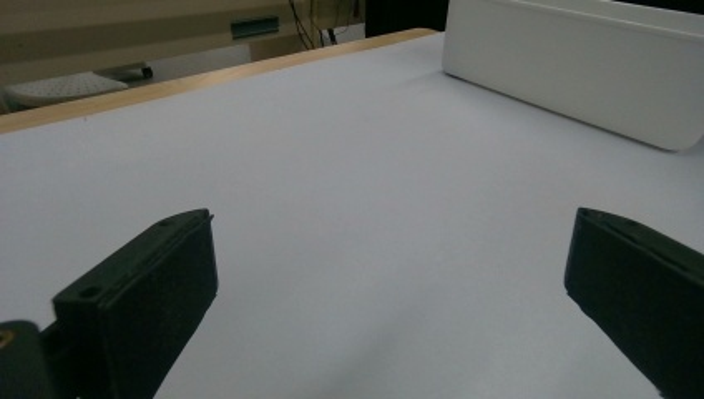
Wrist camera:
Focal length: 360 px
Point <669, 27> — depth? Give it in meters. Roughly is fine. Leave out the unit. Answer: 0.34
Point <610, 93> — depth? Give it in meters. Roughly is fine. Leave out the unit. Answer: 0.33
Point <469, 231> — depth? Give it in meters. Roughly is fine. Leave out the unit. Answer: 0.23
